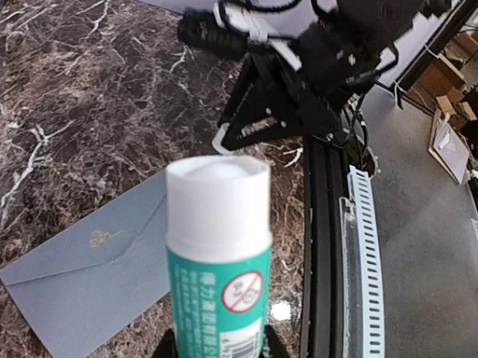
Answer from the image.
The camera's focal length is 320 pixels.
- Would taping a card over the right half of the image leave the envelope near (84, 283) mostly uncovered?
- yes
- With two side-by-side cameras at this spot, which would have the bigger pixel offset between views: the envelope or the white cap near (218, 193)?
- the white cap
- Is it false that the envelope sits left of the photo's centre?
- no
